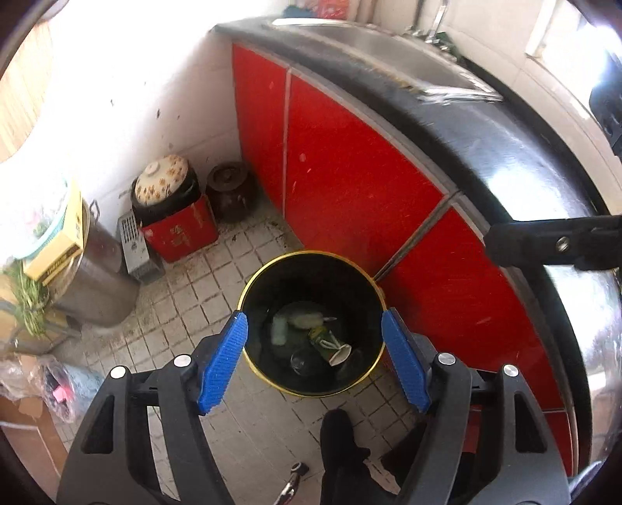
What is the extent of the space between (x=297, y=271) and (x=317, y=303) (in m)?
0.143

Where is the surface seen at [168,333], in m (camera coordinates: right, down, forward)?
(-0.556, 0.311, 0.766)

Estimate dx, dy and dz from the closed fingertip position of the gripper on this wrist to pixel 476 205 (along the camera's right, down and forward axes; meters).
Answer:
(0.157, -0.080, 0.055)

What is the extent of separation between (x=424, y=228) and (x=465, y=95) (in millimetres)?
241

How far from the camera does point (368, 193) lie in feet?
1.266

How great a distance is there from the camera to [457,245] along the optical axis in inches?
10.43

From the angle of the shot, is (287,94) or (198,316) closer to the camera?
(287,94)

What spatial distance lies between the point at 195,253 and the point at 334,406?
814 millimetres

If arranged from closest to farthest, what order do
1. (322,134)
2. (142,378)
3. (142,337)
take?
(142,378) < (322,134) < (142,337)

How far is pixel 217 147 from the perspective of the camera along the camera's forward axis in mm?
871

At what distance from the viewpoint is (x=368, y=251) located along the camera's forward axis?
478 mm

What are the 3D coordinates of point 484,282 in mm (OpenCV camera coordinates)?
(219, 37, 244)

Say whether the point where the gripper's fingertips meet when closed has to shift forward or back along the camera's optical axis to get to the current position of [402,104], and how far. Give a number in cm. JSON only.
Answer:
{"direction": "forward", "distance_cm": 7.5}

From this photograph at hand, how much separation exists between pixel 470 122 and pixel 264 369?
46.2 cm

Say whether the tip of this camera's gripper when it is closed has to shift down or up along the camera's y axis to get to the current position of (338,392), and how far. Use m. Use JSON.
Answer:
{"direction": "down", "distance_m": 0.176}

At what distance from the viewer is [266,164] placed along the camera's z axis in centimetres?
75.5

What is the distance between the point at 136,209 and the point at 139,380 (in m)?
0.831

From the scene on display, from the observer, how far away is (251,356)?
32.8cm

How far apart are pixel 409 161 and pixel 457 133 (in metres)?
0.080

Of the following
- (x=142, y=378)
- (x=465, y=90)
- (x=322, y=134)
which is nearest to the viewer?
(x=142, y=378)

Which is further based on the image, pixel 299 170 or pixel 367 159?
pixel 299 170

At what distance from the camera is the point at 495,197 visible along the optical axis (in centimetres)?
16.1

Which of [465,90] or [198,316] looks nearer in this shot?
[465,90]

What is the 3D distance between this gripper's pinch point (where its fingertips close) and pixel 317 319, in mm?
437

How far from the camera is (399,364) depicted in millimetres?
84

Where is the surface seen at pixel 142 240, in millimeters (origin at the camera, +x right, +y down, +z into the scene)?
(-660, -49, 758)

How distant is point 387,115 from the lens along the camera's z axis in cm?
22.1
